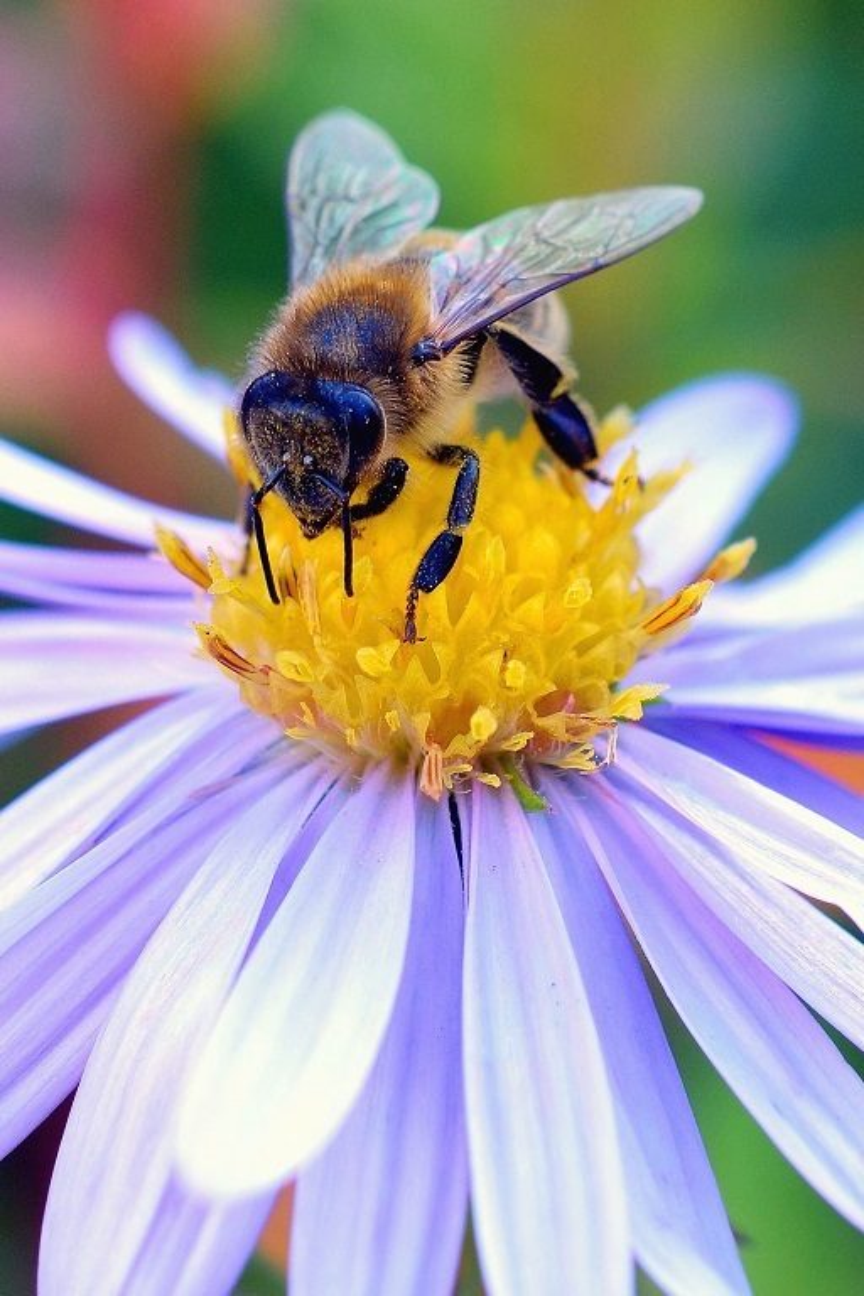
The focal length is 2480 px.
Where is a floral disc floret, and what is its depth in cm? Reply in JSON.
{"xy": [475, 628], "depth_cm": 5.4}
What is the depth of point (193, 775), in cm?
5.5
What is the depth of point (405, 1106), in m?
0.046
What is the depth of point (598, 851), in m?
0.052
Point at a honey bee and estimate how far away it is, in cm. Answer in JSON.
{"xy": [417, 334], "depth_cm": 5.4}
